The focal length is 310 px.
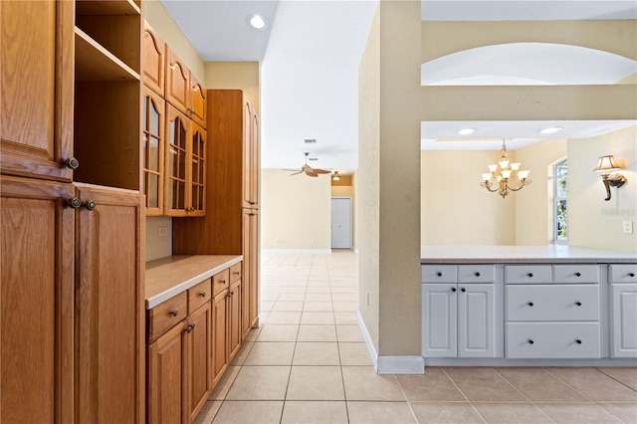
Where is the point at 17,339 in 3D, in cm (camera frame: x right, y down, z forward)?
(-74, 31, 77)

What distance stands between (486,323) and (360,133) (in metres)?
2.20

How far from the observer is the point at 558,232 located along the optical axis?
5738 mm

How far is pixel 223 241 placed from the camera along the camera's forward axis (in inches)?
108

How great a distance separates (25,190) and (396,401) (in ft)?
7.33

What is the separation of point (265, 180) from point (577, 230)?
8471 mm

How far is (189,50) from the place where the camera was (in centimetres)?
308

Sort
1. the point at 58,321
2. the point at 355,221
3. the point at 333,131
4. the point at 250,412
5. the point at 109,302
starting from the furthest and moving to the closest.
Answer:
the point at 355,221, the point at 333,131, the point at 250,412, the point at 109,302, the point at 58,321

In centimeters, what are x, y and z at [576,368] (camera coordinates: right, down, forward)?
(209, 127, 252)

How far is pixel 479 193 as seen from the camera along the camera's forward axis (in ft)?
23.1

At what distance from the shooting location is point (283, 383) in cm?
230

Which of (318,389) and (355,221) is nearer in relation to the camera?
(318,389)

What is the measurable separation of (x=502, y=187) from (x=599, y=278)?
3.32 metres

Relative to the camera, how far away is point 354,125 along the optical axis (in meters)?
5.92

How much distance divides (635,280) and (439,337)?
5.41 ft

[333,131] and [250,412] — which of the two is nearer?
[250,412]

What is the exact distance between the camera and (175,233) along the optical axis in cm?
276

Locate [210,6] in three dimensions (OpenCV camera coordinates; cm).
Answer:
(-92, -175, 266)

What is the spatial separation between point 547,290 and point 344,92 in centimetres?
332

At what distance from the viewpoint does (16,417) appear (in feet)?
2.48

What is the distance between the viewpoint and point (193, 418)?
1.73 m

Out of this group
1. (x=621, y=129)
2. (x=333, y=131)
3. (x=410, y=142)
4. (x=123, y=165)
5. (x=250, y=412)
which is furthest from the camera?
(x=333, y=131)

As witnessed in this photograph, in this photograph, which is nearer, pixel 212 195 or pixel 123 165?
pixel 123 165
